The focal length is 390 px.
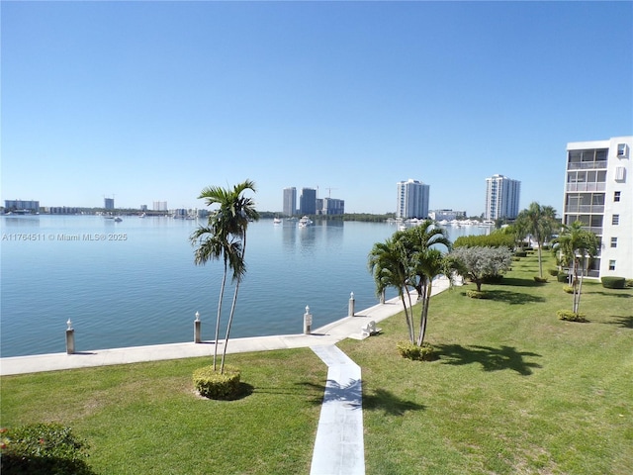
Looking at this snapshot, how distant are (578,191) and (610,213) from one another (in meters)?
3.76

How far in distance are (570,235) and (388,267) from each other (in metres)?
14.5

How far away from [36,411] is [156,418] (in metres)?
3.33

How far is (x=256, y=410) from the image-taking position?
34.1 feet

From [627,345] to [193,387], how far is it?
18118 mm

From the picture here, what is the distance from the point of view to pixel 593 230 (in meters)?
35.3

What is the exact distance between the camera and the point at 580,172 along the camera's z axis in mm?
37281

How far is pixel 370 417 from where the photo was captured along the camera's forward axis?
1027cm

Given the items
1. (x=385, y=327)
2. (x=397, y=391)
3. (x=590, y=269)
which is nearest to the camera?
(x=397, y=391)

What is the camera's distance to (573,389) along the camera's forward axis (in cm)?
1208

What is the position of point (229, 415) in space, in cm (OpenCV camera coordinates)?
(-224, 460, 1005)

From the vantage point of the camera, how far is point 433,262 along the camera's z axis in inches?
605

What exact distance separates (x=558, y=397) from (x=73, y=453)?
12284 mm

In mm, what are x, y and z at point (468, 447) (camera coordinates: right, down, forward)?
(3414, 4726, 8727)

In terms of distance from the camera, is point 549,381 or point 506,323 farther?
point 506,323

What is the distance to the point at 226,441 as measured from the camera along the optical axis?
342 inches

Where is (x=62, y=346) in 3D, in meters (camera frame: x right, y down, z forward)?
(-13.93, 6.00, 21.31)

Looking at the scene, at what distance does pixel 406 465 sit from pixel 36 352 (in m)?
20.7

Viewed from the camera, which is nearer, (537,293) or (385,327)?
(385,327)

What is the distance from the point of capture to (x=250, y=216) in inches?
461

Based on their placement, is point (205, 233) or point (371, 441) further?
point (205, 233)

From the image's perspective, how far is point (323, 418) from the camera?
10219 mm

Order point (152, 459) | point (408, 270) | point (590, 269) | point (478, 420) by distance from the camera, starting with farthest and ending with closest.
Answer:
1. point (590, 269)
2. point (408, 270)
3. point (478, 420)
4. point (152, 459)
